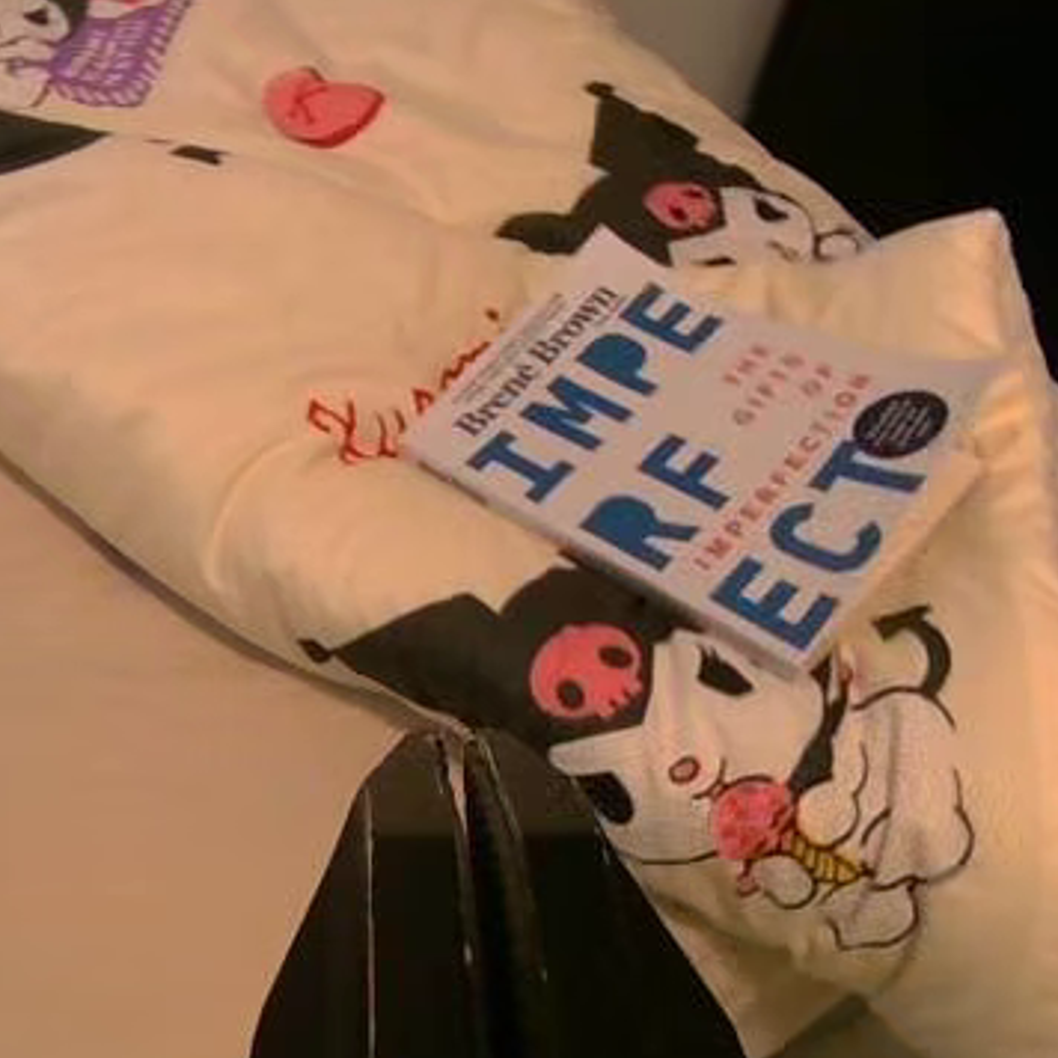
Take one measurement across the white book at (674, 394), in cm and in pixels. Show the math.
True span ≈ 18.8 cm
Opposite edges: (527, 309), (923, 539)
Span in pixels = √((923 − 527)² + (539 − 309)²) = 458 px
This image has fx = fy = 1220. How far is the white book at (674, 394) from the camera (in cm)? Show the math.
Distance = focal length × true span ÷ span in pixels = 1220 × 18.8 ÷ 458 = 50.1 cm
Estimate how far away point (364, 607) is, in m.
0.439
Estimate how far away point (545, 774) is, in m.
0.094
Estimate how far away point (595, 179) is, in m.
0.664
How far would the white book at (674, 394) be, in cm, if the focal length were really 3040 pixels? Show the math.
Distance = focal length × true span ÷ span in pixels = 3040 × 18.8 ÷ 458 = 124.8 cm
